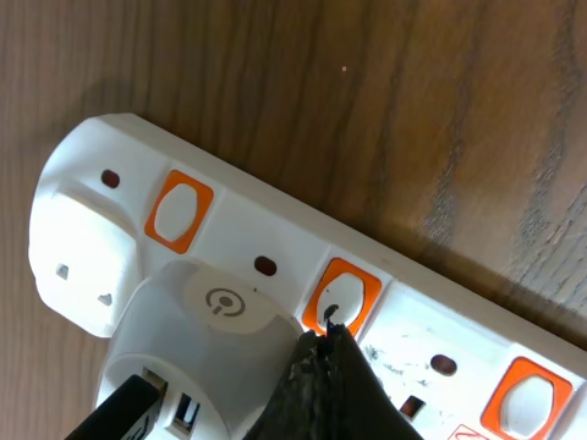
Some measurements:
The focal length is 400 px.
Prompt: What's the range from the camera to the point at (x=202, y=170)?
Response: It's 11.9 centimeters away.

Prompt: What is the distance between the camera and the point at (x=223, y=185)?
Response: Looks like 11.7 centimeters.

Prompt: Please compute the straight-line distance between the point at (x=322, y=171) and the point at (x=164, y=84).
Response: roughly 6.1 centimeters

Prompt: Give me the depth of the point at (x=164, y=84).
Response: Its depth is about 13.3 centimeters.

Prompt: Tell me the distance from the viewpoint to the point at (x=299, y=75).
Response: That's 11.7 centimeters.

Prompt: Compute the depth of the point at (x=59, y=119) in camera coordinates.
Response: Roughly 15.4 centimeters.

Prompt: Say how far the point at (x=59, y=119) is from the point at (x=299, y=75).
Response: approx 9.9 centimeters

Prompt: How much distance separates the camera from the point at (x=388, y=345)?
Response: The point at (x=388, y=345) sits about 10.7 centimeters away.

